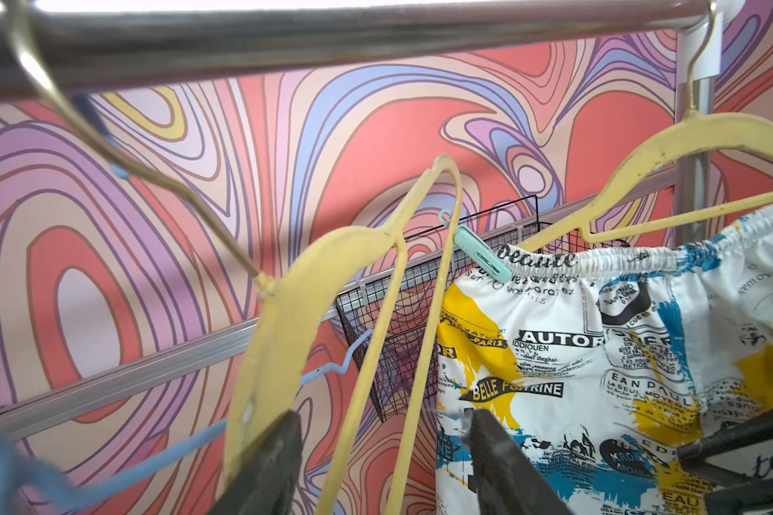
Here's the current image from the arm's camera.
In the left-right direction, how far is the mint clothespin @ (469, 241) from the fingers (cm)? right 7.6 centimetres
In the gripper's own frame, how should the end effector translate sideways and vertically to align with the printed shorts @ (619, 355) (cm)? right 20.1 centimetres, down 10.8 centimetres
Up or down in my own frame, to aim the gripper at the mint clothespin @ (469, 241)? down
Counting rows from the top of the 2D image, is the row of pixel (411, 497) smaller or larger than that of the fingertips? larger
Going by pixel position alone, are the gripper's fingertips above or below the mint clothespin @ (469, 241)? below
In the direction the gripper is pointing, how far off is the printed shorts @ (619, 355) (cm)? 14.1 centimetres
